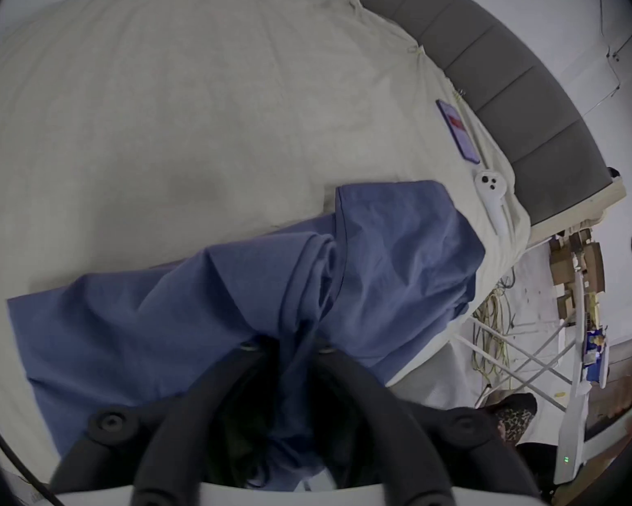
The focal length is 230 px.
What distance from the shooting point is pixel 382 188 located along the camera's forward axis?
0.214 m

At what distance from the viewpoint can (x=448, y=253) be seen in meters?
0.227

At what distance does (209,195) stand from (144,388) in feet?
0.486

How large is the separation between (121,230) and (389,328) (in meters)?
0.224

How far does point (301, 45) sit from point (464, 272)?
0.397m

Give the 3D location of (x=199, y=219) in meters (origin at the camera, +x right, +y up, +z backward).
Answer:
(-0.086, 0.024, -0.155)

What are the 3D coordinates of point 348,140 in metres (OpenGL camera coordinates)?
(0.040, 0.129, -0.245)

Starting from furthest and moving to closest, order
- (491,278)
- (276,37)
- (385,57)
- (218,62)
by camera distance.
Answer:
1. (385,57)
2. (491,278)
3. (276,37)
4. (218,62)

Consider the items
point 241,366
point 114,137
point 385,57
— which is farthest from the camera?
point 385,57

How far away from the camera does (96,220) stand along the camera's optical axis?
0.117 m

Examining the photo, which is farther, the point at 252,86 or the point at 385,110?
the point at 385,110

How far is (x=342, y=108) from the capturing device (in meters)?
0.256

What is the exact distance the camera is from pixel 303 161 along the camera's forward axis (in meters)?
0.209

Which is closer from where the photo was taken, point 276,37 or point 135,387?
point 135,387

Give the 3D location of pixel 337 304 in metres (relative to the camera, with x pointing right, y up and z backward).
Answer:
(0.015, -0.036, -0.159)

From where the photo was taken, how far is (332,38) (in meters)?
0.313

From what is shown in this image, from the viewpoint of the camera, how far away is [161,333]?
111mm

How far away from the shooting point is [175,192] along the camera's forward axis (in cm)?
15.0

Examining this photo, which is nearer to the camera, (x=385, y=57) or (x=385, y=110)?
(x=385, y=110)

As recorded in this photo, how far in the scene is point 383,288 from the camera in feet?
0.602

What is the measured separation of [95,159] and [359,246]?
0.232 metres

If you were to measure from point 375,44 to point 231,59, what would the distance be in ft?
1.279

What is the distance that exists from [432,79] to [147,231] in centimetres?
67.0
